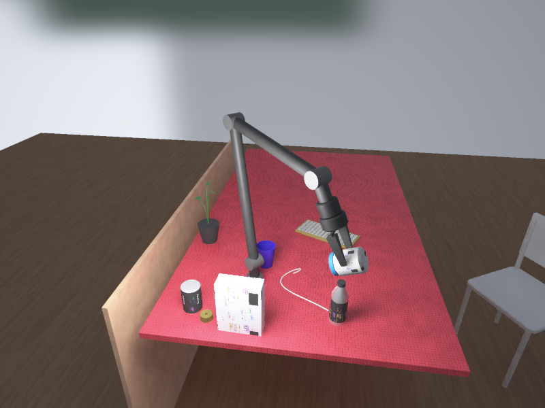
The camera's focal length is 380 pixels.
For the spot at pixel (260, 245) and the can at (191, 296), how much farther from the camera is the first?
The extra depth of the spot at pixel (260, 245) over the can at (191, 296) is 0.30 metres.
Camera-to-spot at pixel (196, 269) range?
The camera's distance to the spot at pixel (196, 269) comes out to 1.67 metres.
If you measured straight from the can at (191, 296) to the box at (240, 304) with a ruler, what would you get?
Going straight from the can at (191, 296) to the box at (240, 304) covers 0.21 metres.
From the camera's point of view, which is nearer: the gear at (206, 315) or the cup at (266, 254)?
Between the gear at (206, 315) and the cup at (266, 254), the lens is nearest to the gear.
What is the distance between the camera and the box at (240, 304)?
The box at (240, 304) appears at a camera distance of 1.28 metres.
